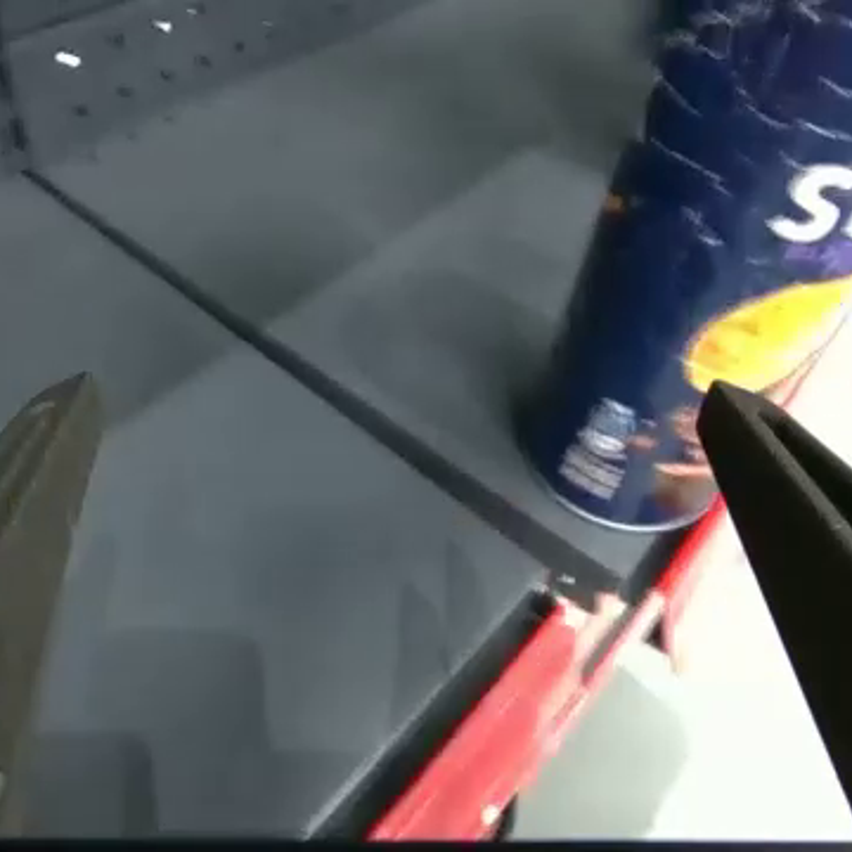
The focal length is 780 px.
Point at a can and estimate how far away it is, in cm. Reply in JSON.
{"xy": [812, 91], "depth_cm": 14.5}
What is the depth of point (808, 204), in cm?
16.0
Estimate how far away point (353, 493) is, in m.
0.252
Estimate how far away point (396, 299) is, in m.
0.310
